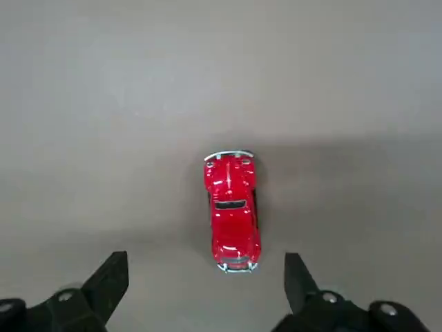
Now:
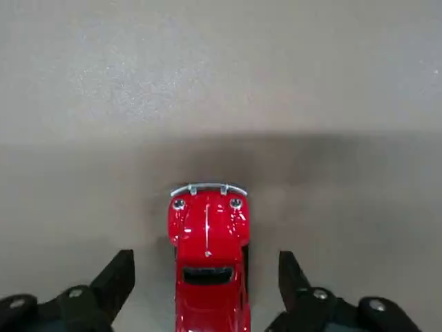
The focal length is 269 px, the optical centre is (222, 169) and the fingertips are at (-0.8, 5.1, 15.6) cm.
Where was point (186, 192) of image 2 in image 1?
[214, 157]
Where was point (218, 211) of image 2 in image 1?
[235, 167]
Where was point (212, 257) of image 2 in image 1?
[232, 194]
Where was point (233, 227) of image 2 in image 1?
[245, 177]
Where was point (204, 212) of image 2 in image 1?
[226, 168]
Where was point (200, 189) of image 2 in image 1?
[222, 155]
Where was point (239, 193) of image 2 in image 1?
[248, 155]
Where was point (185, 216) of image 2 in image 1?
[214, 171]
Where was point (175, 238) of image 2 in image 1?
[209, 184]
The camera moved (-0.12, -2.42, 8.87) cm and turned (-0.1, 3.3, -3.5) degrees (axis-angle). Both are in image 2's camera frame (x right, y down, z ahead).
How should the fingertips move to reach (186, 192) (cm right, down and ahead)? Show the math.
Match in image 1: (214, 157)
Lens distortion: small
With the camera's turn undone = (214, 157) rotated by (0.1, -3.3, 3.5) degrees = (199, 156)
Shift in y = 156 - 192 = -36 px
Pixels from centre = 156 - 169 = -13 px
Depth = (focal length * move down - pixels from centre * move ahead) / shift = (269 * (-2.42) - (-13) * 8.87) / (-36) = (-650.98 - (-115.31)) / (-36) = -535.67 / (-36) = 14.9 cm
Right of the camera = (x - centre x) * depth / focal length = (186 - 222) * 14.9 / 269 = -2.0 cm
Down from the camera = (y - centre y) * depth / focal length = (192 - 169) * 14.9 / 269 = 1.3 cm
Offset = (right, down, depth) - fingertips = (-2.0, 1.3, 14.9) - (-0.8, 5.1, 15.6) = (-1.2, -3.8, -0.7) cm
Between the fingers? no
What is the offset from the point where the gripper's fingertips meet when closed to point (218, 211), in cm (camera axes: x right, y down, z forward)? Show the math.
Match in image 1: (235, 167)
Lens distortion: small
With the camera's turn undone = (235, 167) rotated by (0.1, -3.3, 3.5) degrees = (220, 167)
Shift in y = 167 - 211 = -44 px
Pixels from centre = 167 - 169 = -2 px
Depth = (focal length * move down - pixels from centre * move ahead) / shift = (269 * (-2.42) - (-2) * 8.87) / (-44) = (-650.98 - (-17.74)) / (-44) = -633.24 / (-44) = 14.4 cm
Right of the camera = (x - centre x) * depth / focal length = (218 - 222) * 14.4 / 269 = -0.2 cm
Down from the camera = (y - centre y) * depth / focal length = (211 - 169) * 14.4 / 269 = 2.2 cm
Offset = (right, down, depth) - fingertips = (-0.2, 2.2, 14.4) - (-0.8, 5.1, 15.6) = (0.6, -2.9, -1.2) cm
Between the fingers? no
